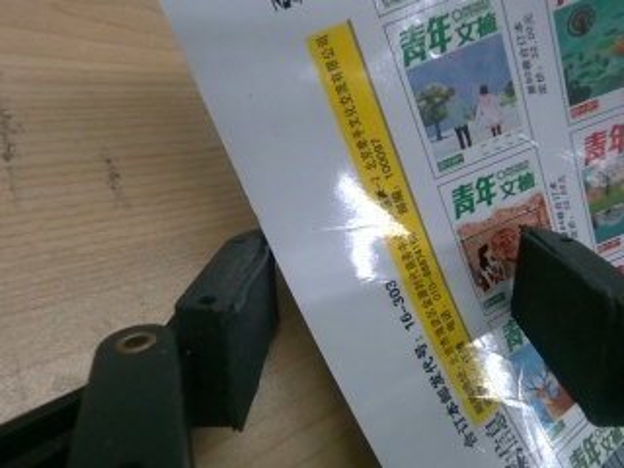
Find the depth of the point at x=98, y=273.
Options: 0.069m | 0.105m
0.105m
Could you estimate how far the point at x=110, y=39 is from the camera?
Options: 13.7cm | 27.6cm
13.7cm
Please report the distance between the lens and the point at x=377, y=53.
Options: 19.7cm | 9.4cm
9.4cm
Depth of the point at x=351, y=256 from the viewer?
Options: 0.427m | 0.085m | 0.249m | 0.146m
0.085m
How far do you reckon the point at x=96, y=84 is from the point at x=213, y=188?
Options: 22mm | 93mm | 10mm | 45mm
45mm
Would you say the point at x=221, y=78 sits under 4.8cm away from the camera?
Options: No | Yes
No
